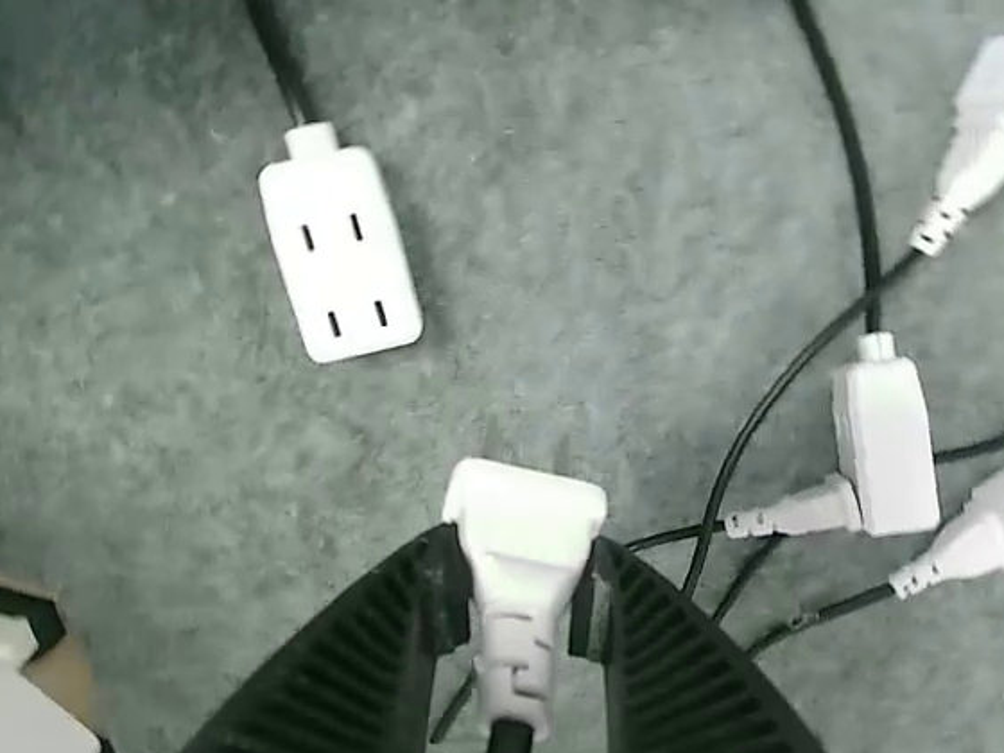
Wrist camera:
How far is it from the outlet block at (x=339, y=251) over to the white two-prong plug at (x=524, y=520) in inches? Answer: Roughly 4.2 inches.
From where this photo was taken, how far away is the outlet block in inches? Answer: That's 7.9 inches.
How much jaw opening does the outlet block require in inches? Answer: 1.2 inches or so.
wondering how long the outlet block is
Use inches. Answer: Around 2.2 inches, longest side.
In this picture, how far from the camera is the white two-prong plug in inches? Answer: Close to 5.0 inches.
